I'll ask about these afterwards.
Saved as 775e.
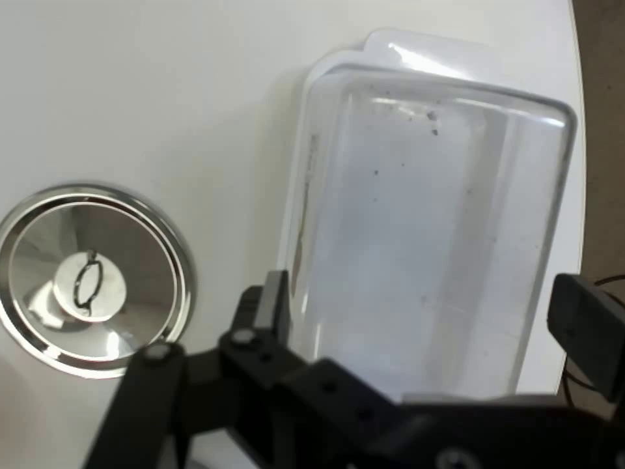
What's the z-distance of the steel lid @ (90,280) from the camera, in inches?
9.5 inches

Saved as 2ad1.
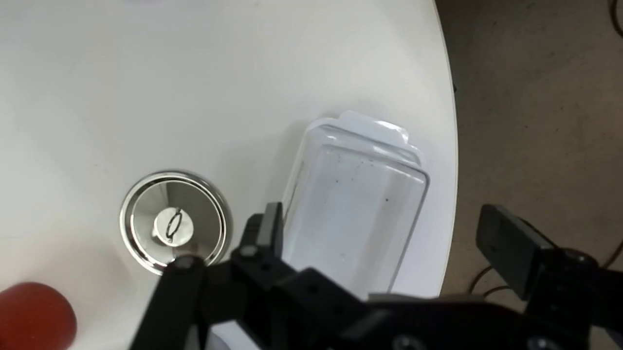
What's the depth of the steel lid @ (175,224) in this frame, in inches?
12.6 inches

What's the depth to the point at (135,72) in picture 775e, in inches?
8.7 inches

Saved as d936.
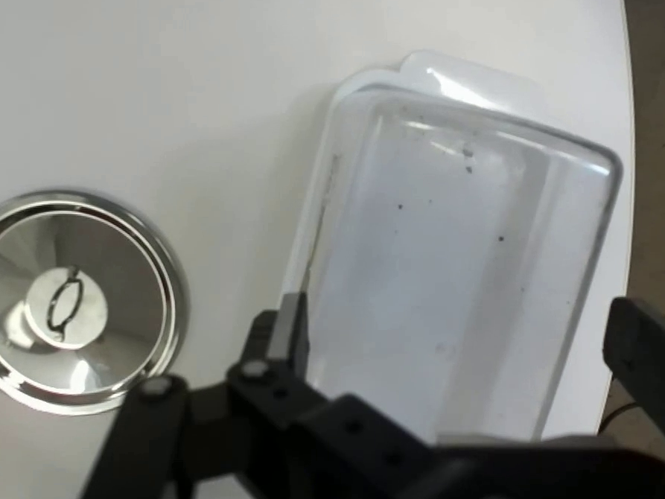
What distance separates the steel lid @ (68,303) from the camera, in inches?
9.6 inches

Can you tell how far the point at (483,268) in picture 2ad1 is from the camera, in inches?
45.0 inches

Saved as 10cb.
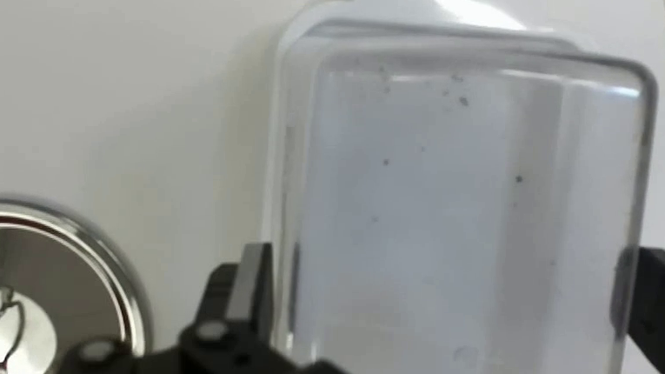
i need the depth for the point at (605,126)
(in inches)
8.3 inches

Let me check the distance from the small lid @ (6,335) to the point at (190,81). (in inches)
4.5 inches

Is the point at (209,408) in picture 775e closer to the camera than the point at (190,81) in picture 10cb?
yes

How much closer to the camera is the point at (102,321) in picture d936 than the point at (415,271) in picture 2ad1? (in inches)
2.9 inches

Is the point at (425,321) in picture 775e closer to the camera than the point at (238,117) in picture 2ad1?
yes

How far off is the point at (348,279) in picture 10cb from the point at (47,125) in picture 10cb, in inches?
4.6 inches

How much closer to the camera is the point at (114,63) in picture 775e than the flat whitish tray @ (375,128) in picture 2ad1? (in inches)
3.0 inches

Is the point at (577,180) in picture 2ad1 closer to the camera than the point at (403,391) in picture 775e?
no

